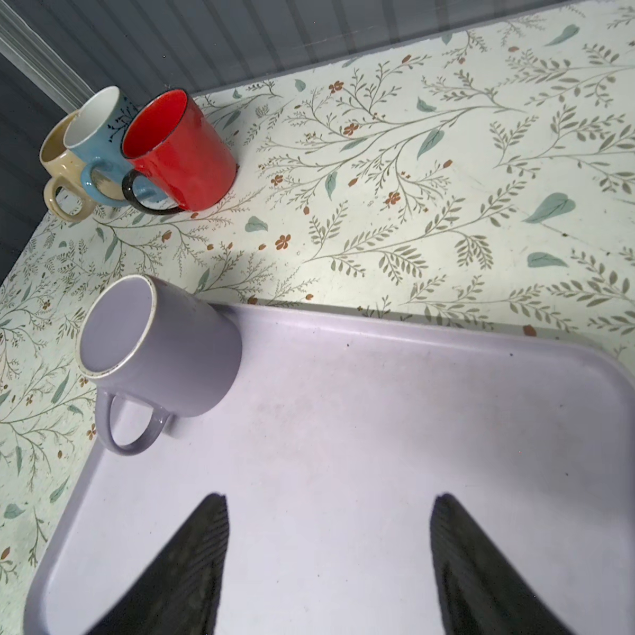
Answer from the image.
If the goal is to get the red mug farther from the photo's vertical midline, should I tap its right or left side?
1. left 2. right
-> 2
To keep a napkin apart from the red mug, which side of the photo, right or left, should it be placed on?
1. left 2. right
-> 2
